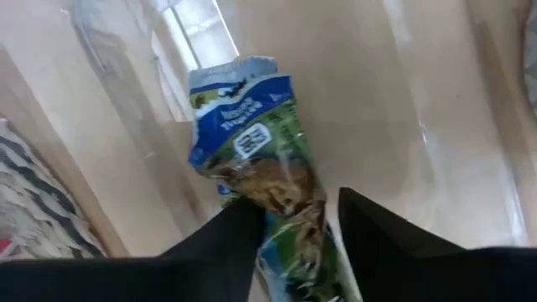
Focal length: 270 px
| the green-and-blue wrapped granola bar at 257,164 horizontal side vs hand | left |
